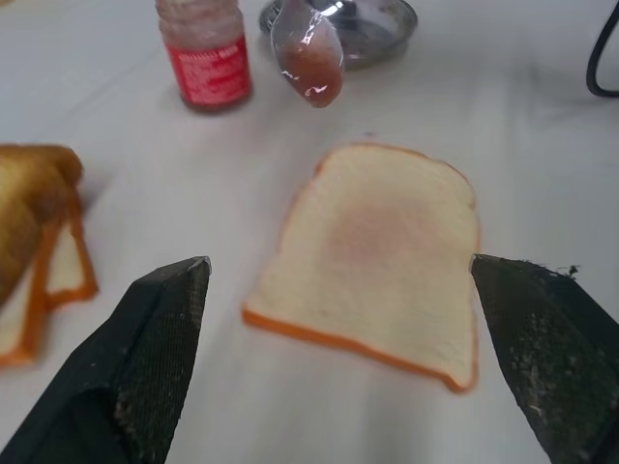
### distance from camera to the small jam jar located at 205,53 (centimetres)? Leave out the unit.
24.7

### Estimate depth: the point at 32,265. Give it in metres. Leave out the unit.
0.179

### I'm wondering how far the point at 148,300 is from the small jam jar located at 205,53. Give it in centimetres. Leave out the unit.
22.2

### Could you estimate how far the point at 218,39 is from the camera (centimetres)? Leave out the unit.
24.3

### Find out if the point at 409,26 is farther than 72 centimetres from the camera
No

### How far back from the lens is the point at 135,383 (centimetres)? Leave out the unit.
6.1

